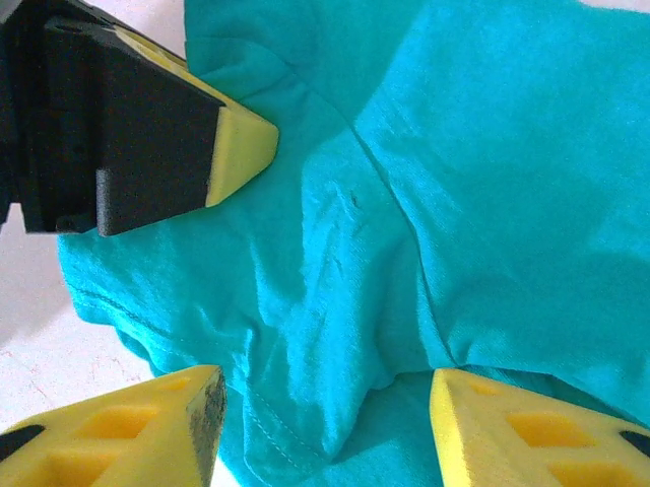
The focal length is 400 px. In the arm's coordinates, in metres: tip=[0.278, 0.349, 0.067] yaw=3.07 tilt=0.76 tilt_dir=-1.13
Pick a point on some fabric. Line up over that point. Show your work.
Fabric: at (448, 213)
Where the gripper would land: (379, 366)
Error right in the picture ≈ 0.024 m
Error up in the picture ≈ 0.049 m
Picture right, in the arm's axes = (cos(yaw), sin(yaw)) = (cos(3.07), sin(3.07)) = (-0.997, 0.072)
Picture up, in the arm's axes = (-sin(yaw), cos(yaw)) = (-0.072, -0.997)
Move = error right · picture right + error up · picture up = 0.024 · (-0.997, 0.072) + 0.049 · (-0.072, -0.997) = (-0.027, -0.047) m
New position = tip + move = (0.278, 0.349) + (-0.027, -0.047) = (0.251, 0.302) m
Length of the move = √((-0.027)² + (-0.047)²) = 0.054 m
Already lined up (within 0.02 m)? 0.054 ≥ 0.02, so no
